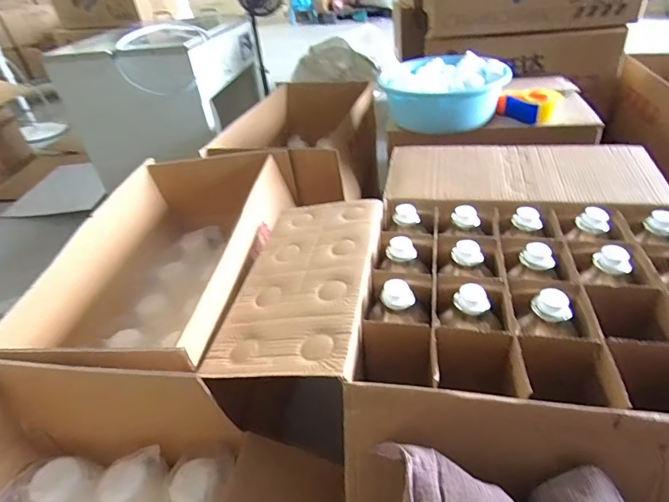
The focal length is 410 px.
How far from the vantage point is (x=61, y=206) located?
1681 millimetres

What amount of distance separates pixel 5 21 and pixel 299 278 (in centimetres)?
227.3

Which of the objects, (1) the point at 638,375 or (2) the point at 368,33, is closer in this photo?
(1) the point at 638,375

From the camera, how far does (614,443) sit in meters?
0.492

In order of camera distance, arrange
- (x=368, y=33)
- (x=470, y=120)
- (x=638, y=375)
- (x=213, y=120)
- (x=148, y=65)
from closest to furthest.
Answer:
(x=638, y=375), (x=470, y=120), (x=148, y=65), (x=213, y=120), (x=368, y=33)

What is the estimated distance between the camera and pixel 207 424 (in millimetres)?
733

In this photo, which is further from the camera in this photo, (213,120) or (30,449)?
(213,120)

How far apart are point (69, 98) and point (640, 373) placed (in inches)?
59.34

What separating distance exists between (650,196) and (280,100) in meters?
1.171

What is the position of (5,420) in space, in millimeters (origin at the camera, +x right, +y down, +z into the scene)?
(-520, 268, 681)

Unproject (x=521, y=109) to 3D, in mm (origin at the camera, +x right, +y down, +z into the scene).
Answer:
(509, -386, 1105)

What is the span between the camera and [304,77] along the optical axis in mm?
2456

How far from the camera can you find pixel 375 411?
56.0 centimetres

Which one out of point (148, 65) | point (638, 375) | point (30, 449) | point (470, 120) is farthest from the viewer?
point (148, 65)

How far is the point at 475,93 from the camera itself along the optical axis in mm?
992

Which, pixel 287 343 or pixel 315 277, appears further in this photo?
pixel 315 277

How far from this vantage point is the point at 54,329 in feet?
2.645

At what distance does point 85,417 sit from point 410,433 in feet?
1.956

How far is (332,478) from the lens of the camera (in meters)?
0.716

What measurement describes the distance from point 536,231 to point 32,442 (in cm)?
102.4

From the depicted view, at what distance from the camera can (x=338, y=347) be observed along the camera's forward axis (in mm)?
603

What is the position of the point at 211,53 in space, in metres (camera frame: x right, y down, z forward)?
(-0.379, -0.613, 1.304)

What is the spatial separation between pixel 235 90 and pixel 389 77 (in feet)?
2.683
